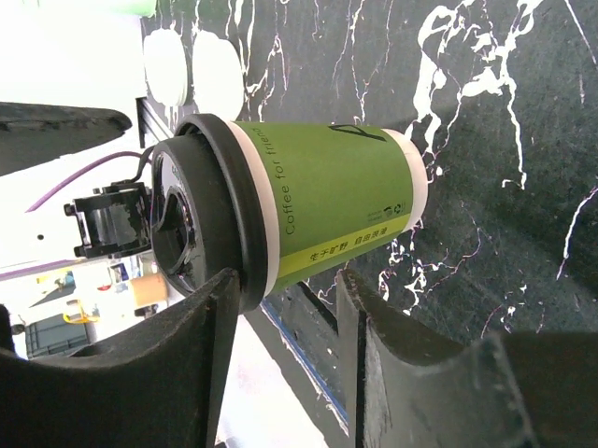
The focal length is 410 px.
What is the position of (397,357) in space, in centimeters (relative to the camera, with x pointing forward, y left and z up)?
(6.4, -1.6, -2.1)

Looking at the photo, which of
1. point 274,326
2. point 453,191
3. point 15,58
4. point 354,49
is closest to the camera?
point 453,191

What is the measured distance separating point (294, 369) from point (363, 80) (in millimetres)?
278

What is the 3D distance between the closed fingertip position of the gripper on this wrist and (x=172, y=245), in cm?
7.2

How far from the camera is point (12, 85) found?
24.12 inches

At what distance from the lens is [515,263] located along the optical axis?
175 mm

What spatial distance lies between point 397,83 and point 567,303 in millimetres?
131

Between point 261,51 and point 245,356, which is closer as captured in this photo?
point 261,51

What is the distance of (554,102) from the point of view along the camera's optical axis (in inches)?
5.85

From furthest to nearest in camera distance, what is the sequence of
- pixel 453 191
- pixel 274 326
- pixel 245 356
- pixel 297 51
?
pixel 245 356 > pixel 274 326 > pixel 297 51 > pixel 453 191

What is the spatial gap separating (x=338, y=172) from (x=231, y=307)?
0.232ft

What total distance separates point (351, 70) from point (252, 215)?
139mm

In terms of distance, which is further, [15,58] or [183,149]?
[15,58]

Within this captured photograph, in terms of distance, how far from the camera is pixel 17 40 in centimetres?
58.8

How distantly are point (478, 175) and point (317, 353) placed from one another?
0.228 metres

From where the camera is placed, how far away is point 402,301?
24.3cm

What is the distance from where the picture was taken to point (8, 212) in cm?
69.2

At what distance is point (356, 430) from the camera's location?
0.340 ft

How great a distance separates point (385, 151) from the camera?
0.191 metres

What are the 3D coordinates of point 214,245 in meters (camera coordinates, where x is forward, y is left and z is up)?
(0.144, 0.030, -0.007)

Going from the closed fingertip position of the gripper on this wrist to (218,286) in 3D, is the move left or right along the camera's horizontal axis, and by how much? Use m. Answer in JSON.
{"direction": "left", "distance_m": 0.020}

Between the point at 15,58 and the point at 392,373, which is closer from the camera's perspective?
the point at 392,373

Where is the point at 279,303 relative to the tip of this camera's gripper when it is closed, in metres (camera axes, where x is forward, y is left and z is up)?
(0.249, 0.014, -0.059)

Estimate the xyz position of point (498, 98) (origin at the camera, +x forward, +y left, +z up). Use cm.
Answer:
(16.7, -8.3, 5.2)

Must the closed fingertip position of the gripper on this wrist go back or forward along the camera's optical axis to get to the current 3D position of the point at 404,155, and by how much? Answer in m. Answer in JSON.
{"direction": "forward", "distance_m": 0.047}

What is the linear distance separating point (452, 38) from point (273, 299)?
0.296 metres

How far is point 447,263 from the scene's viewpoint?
0.207 m
